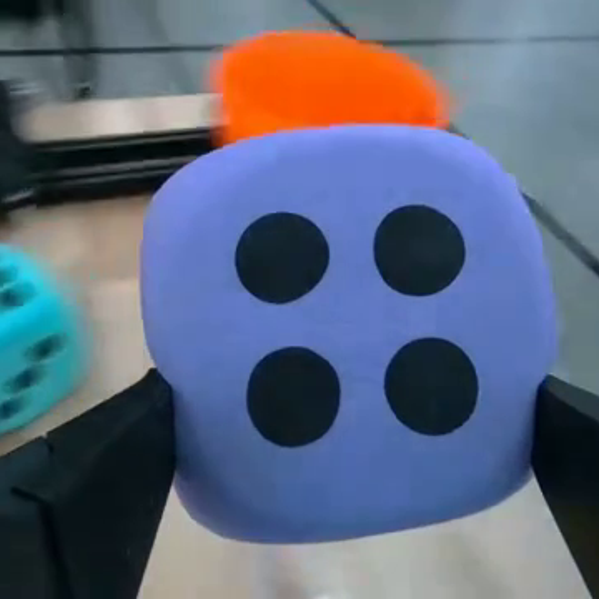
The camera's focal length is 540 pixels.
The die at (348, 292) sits 0.098 metres from the camera.
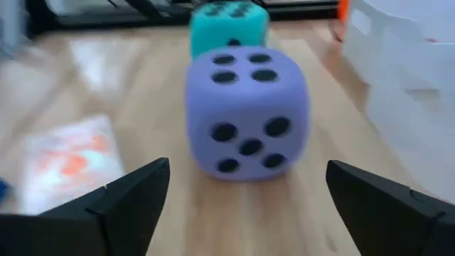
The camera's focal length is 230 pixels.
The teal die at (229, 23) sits 0.234 metres from the camera.
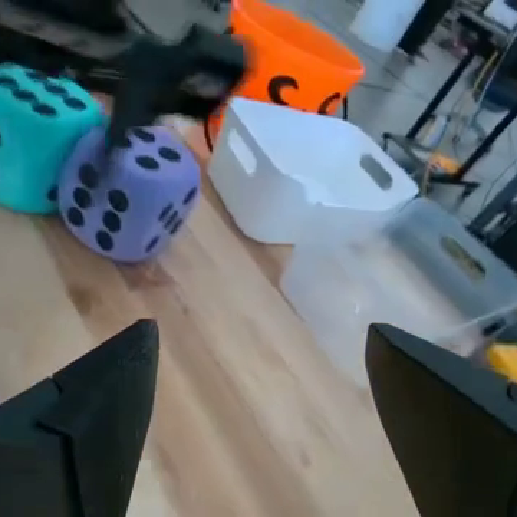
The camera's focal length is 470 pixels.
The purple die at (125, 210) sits 0.316 metres from the camera.
